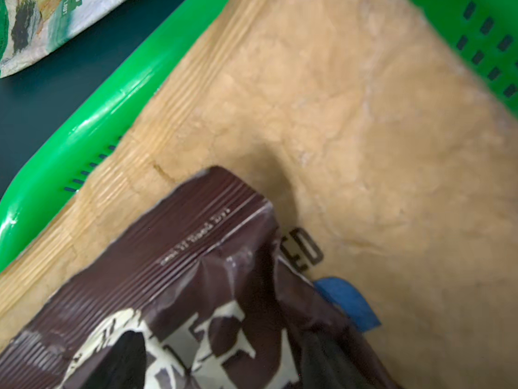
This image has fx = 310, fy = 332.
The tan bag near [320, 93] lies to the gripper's right.
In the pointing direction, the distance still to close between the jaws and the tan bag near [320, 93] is 1 inch.
